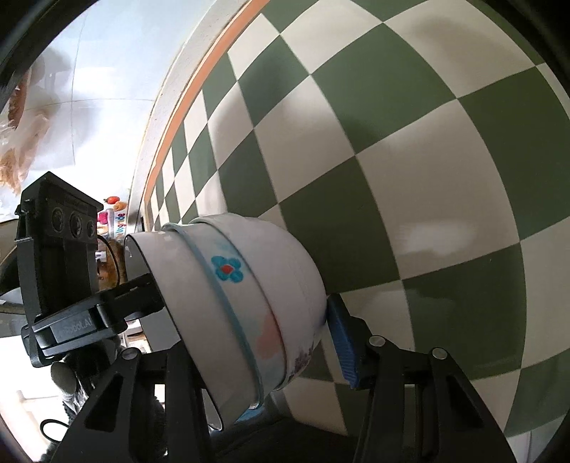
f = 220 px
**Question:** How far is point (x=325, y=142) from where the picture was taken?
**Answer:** Approximately 12.8 cm

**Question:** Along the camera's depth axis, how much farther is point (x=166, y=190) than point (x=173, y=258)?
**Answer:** Approximately 31.0 cm

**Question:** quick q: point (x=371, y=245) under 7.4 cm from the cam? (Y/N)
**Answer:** N

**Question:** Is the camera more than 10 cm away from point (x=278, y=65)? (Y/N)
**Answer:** Y

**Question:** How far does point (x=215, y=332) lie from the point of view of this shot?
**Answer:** Approximately 6.5 cm

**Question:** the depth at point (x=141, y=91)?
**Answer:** Approximately 27.0 cm

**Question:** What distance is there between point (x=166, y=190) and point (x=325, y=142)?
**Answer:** Approximately 36.2 cm

